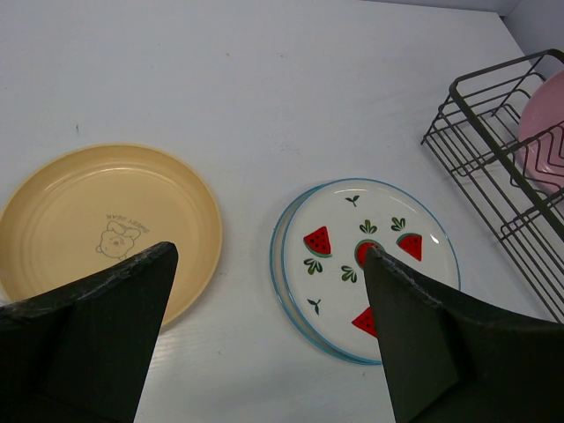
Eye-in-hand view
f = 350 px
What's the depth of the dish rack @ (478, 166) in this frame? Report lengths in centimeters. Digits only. 48.7
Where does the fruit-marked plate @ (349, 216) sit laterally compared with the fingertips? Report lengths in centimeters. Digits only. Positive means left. -8.2
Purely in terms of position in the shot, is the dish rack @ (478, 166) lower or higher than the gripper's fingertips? higher
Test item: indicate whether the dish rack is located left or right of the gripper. right
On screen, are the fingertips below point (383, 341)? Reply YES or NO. NO
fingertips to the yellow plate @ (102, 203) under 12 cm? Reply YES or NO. NO
